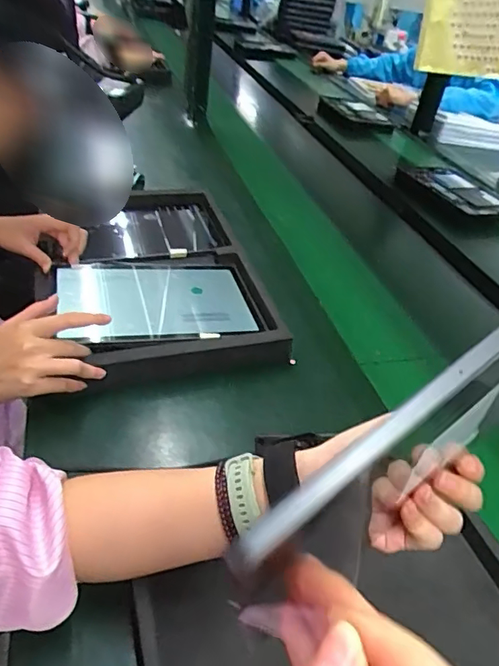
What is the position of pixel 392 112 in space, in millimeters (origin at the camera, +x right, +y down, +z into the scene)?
(451, -694, 1567)

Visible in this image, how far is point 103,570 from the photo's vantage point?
0.35 metres

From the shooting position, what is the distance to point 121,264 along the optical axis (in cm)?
68.1

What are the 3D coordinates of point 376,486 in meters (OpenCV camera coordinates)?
(0.079, 0.096, 0.309)

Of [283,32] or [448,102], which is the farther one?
[283,32]

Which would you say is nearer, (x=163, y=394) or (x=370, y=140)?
(x=163, y=394)

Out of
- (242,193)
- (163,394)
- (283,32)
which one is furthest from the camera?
(283,32)

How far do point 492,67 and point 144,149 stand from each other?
848mm

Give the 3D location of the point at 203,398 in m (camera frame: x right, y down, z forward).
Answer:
(-0.052, 0.074, 0.561)

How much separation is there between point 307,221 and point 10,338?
2.220 ft

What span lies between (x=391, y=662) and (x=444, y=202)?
3.556 feet

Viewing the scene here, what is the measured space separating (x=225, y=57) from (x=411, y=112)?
0.78 meters

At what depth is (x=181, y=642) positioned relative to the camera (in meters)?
0.36

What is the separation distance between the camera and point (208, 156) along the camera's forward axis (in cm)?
109.8

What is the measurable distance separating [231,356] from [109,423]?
0.15 meters

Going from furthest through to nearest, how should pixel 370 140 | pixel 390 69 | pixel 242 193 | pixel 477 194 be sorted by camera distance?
pixel 390 69 → pixel 370 140 → pixel 477 194 → pixel 242 193

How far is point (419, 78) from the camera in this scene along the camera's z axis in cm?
184.1

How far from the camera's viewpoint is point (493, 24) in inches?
15.23

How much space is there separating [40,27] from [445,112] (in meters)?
1.41

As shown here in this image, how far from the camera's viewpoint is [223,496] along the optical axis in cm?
33.0

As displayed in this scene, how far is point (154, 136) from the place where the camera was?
1.16 m

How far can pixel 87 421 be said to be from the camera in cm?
52.6

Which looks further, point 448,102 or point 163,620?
point 448,102
